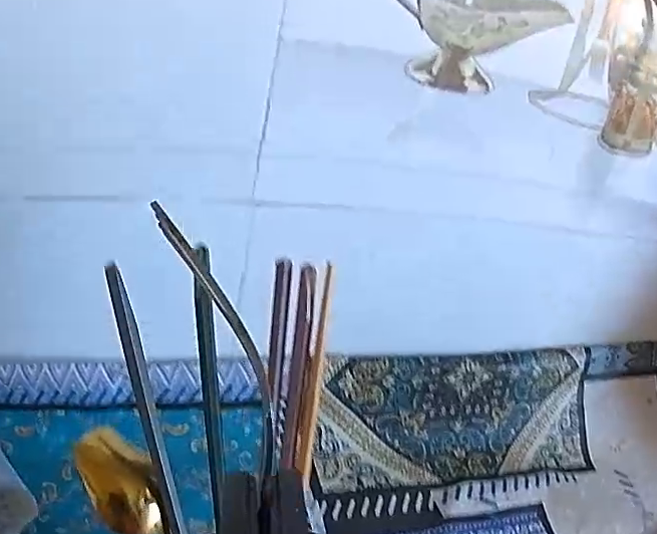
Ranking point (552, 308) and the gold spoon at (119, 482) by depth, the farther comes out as point (552, 308).
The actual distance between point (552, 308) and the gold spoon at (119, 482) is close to 353 mm.
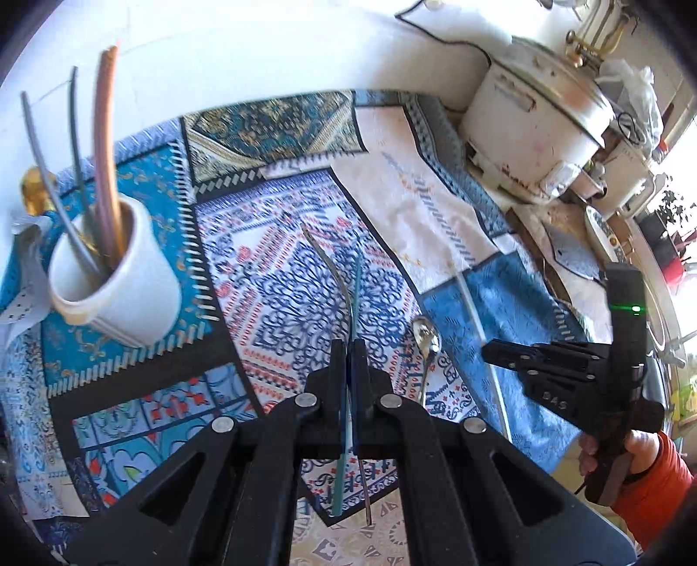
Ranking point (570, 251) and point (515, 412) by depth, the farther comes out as point (570, 251).
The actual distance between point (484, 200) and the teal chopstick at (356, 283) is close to 278 mm.
